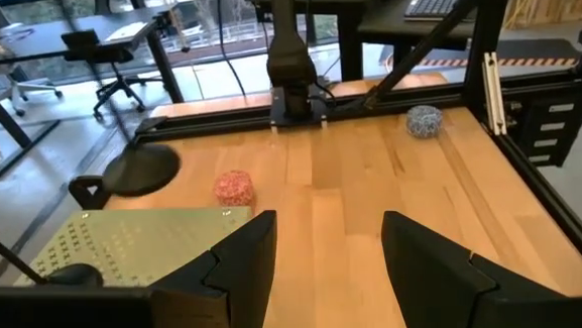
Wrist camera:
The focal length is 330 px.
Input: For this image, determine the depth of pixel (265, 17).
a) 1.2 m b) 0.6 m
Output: a
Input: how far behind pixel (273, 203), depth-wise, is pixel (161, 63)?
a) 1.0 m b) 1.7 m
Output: b
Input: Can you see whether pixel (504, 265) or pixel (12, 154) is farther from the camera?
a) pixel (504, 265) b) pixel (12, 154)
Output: b
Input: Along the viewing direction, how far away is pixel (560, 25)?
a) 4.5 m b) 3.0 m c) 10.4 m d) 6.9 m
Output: b
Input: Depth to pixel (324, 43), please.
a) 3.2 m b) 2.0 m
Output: a
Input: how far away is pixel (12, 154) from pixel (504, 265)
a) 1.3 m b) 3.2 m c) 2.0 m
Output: b
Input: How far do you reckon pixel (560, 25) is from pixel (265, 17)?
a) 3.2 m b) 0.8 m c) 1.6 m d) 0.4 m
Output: a
